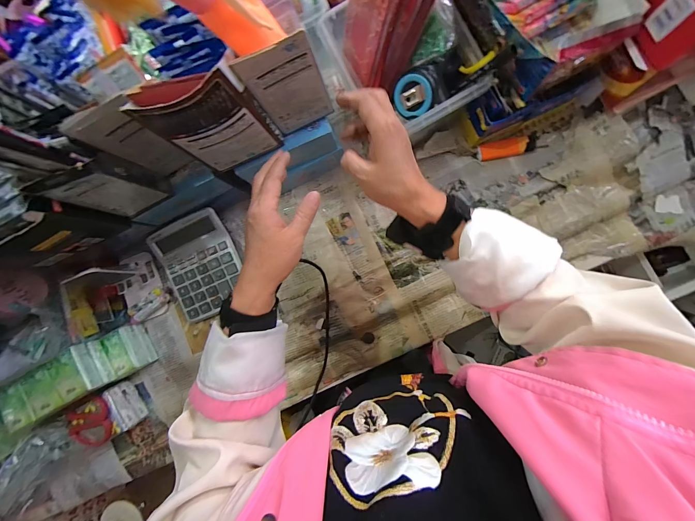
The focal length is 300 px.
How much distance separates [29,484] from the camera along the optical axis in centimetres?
52.2

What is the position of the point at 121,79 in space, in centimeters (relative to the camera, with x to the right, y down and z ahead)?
(-26.5, -21.2, 35.2)

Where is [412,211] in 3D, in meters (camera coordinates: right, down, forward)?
(0.065, -0.049, 0.298)

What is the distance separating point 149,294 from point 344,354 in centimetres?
35.8

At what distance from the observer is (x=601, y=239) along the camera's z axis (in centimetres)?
47.2

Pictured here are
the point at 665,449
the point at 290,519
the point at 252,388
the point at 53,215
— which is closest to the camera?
the point at 665,449

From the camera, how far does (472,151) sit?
0.476 meters

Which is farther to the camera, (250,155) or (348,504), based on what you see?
(250,155)

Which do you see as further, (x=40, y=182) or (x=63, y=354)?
(x=63, y=354)

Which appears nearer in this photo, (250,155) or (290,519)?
(290,519)

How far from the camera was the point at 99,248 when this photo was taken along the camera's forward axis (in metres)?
0.529

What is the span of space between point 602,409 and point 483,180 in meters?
0.373

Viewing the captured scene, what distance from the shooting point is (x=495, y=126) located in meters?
0.415

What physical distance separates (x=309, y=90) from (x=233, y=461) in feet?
1.307

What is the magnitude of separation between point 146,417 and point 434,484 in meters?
0.562

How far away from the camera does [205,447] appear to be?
0.297 metres

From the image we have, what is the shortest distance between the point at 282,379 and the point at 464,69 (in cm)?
44.6

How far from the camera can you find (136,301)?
0.534 meters

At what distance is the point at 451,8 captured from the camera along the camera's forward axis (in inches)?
13.87

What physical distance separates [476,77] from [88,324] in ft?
2.323

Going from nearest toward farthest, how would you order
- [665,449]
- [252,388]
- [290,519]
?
[665,449], [290,519], [252,388]

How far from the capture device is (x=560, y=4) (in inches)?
13.29

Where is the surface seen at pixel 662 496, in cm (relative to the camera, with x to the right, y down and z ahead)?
(14.3, 10.7, 13.6)
